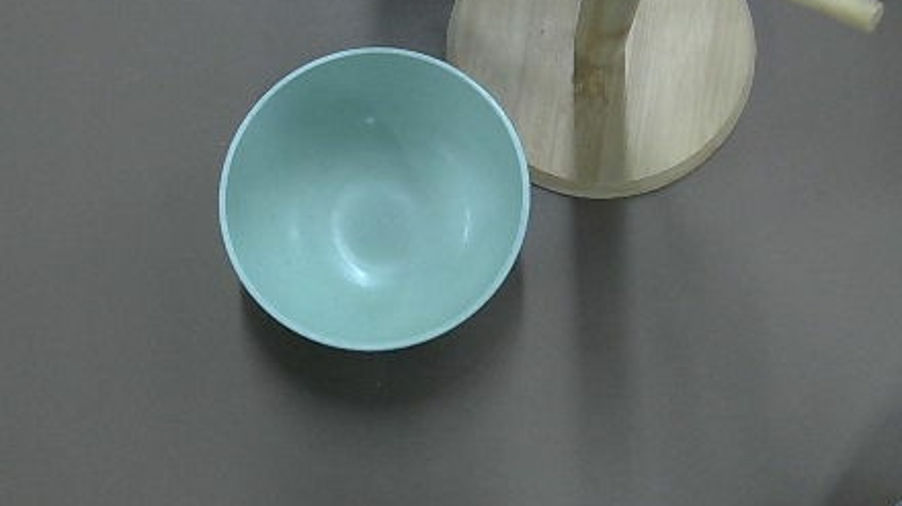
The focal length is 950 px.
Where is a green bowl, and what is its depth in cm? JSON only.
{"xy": [376, 179], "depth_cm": 46.4}
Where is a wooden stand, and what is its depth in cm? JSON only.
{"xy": [609, 41], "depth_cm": 43.4}
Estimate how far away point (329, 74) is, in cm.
43.1
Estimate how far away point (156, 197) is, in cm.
47.8
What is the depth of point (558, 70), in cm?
47.0
